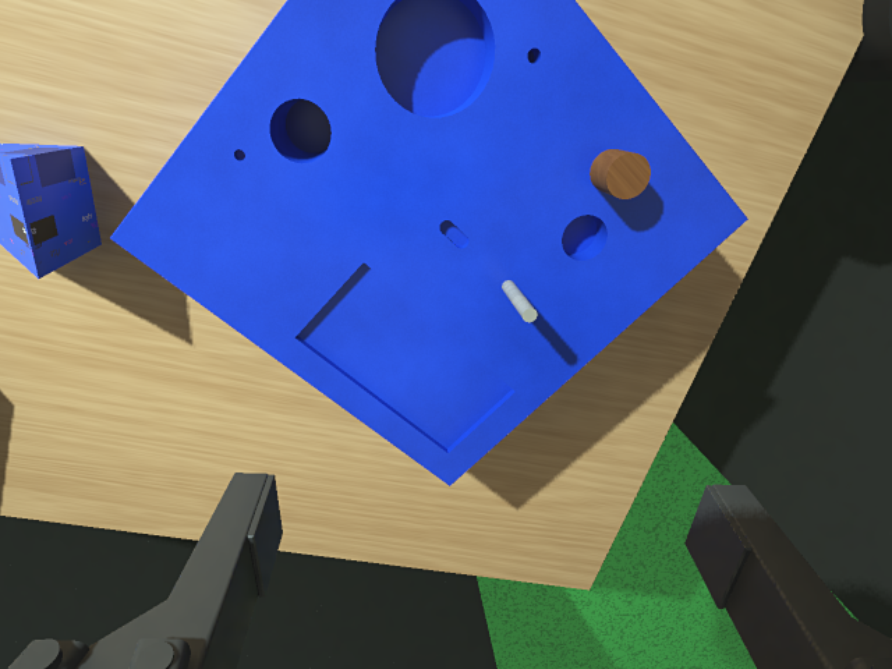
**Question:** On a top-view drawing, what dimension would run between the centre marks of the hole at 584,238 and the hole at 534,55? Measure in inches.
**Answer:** 3

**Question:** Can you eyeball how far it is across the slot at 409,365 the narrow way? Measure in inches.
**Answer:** 2

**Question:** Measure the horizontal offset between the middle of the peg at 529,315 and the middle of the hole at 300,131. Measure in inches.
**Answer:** 5

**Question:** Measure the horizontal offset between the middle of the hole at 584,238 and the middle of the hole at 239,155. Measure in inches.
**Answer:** 6

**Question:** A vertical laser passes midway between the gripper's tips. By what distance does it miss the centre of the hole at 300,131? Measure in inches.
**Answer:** 3

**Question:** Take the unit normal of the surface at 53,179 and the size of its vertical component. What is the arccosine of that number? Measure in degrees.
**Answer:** 90

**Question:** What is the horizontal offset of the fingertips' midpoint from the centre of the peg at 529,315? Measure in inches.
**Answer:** 2

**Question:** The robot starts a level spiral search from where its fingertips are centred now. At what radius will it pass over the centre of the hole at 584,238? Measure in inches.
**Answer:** 3

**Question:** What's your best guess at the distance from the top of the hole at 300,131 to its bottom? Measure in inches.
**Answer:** 2

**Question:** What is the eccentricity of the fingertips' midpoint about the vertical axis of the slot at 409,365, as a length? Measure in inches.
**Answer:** 2

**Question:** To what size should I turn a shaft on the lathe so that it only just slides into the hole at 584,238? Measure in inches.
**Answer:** 1

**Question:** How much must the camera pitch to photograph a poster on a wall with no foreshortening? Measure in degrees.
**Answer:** 65

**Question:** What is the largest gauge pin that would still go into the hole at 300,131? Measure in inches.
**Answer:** 1

